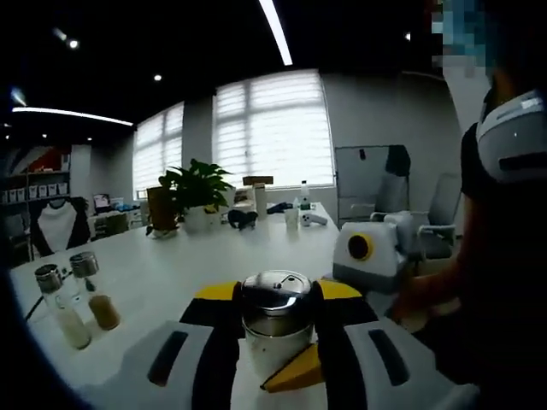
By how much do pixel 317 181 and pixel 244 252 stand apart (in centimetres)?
188.9

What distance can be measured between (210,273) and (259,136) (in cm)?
228.0

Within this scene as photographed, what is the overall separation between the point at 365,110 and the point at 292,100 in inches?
39.67

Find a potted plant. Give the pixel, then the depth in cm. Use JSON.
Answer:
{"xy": [191, 196], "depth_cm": 80.7}

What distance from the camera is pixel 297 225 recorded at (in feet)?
2.68

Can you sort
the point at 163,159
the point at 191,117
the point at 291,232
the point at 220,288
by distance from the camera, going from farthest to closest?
the point at 163,159
the point at 191,117
the point at 291,232
the point at 220,288

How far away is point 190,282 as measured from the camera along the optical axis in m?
0.34

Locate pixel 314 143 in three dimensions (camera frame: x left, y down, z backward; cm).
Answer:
(-46.2, -77.2, -222.4)

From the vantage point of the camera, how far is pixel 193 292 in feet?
0.99

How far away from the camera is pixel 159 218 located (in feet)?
2.77

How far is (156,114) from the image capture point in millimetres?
2746

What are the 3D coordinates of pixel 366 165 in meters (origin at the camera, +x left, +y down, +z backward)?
(-0.989, -0.432, -1.851)

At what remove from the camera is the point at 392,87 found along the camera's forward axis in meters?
1.77

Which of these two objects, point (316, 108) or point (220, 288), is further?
point (316, 108)

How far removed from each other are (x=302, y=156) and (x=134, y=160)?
3720mm

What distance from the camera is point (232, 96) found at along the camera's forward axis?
7.884 feet

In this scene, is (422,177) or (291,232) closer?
(291,232)

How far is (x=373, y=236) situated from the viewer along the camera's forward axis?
142 mm
